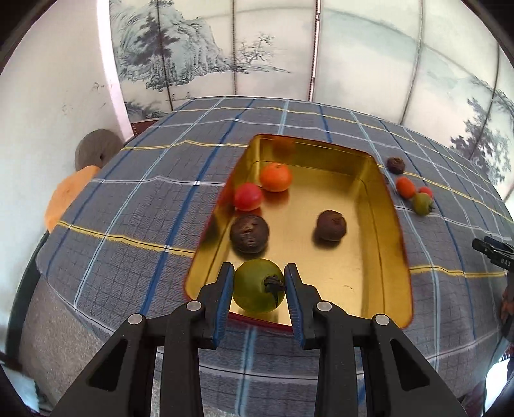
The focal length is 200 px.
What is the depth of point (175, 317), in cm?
6.9
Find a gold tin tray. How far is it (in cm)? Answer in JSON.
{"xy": [390, 225], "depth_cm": 17.5}
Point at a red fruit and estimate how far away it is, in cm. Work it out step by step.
Location: (247, 196)
Endpoints: (233, 204), (261, 190)
Span in pixels = sqrt((261 - 233)**2 + (204 - 190)**2) = 31 px
Actual span ~ 3.5 cm
Depth = focal length * actual span / span in pixels = 200 * 3.5 / 31 = 22.6 cm
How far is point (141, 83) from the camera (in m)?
1.018
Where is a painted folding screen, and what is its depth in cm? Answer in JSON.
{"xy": [289, 48], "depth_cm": 67.4}
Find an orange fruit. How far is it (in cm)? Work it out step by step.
Location: (275, 177)
Endpoints: (259, 177), (292, 177)
Span in pixels = 292 - 259 = 33 px
Actual span ~ 4.1 cm
Depth = focal length * actual span / span in pixels = 200 * 4.1 / 33 = 24.8 cm
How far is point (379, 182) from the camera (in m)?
0.214
